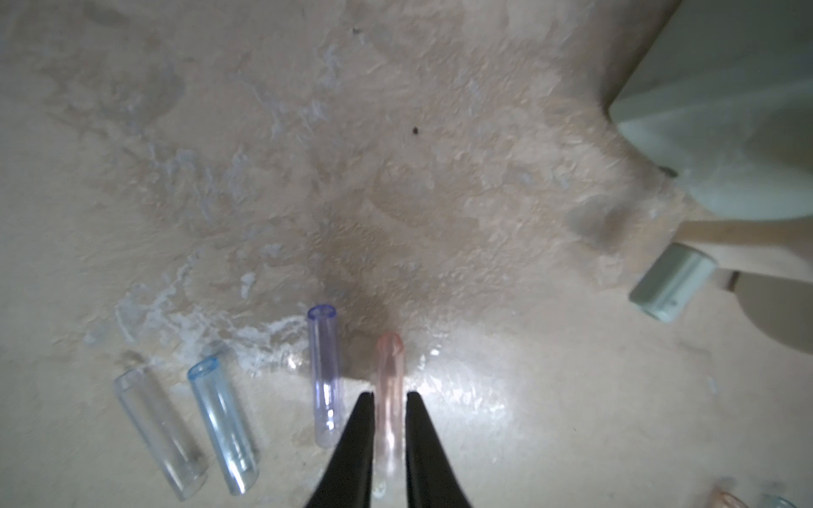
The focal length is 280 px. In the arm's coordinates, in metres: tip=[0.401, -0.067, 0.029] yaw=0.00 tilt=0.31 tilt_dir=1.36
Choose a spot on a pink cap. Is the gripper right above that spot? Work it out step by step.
Pink cap: at (390, 365)
Where the gripper would land: (391, 387)
Gap right in the picture ~ 0.000 m
Gap up in the picture ~ 0.010 m
Picture right, in the arm's axes = (cos(yaw), sin(yaw)) = (cos(0.00), sin(0.00)) = (1.000, 0.000)
Picture up, in the arm's axes = (-sin(yaw), cos(yaw)) = (0.000, 1.000)
Move = gap right * picture right + gap up * picture up = 0.000 * (1.000, 0.000) + 0.010 * (0.000, 1.000) = (0.000, 0.010) m
Target = tip + move = (0.401, -0.067) + (0.000, 0.010) = (0.401, -0.057) m
Distance to move = sqrt(0.000**2 + 0.010**2) = 0.010 m
Lined up (within 0.02 m)? 0.010 < 0.02, so yes
